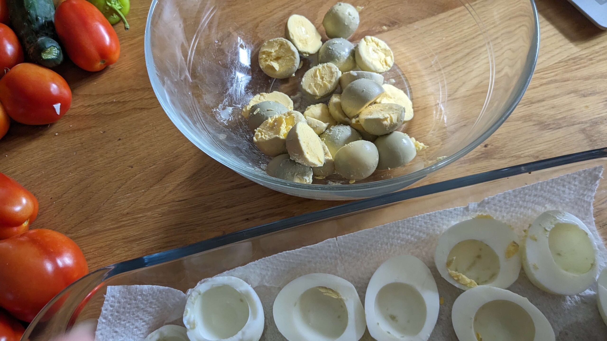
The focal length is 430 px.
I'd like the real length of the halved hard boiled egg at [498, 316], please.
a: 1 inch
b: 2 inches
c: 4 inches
b
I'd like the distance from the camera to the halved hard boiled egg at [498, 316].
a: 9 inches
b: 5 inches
a
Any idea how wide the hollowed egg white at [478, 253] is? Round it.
2 inches
